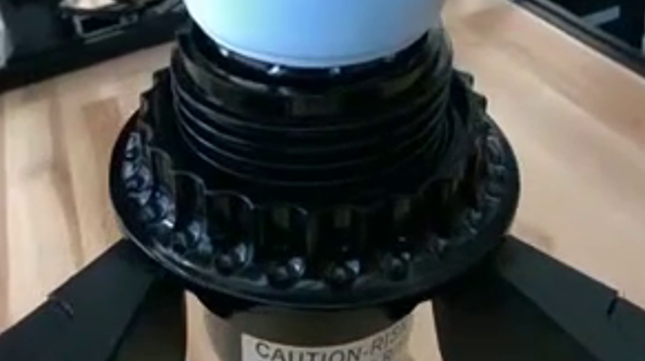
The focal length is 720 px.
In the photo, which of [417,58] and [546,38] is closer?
[417,58]

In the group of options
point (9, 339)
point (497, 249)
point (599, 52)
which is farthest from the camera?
point (599, 52)

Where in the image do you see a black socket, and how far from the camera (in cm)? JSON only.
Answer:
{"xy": [313, 191], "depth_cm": 8.0}

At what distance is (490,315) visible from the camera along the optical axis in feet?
0.286

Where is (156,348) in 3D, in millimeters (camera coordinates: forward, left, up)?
(79, 18, -18)

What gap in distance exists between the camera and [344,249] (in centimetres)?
8.1

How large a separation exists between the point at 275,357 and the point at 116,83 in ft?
1.426

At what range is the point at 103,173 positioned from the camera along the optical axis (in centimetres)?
41.9

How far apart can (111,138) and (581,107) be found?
281 mm

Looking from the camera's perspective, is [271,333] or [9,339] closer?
[9,339]

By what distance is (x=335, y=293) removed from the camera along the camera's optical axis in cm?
8.0

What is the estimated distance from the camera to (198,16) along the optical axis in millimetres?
77

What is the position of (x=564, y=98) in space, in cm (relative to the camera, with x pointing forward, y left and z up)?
(42.2, -13.7, 4.8)

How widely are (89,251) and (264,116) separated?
1.051ft

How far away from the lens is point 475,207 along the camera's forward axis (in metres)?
0.087

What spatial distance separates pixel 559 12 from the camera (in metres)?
0.495

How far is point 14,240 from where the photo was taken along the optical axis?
1.260 feet

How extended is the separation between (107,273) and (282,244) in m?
0.020
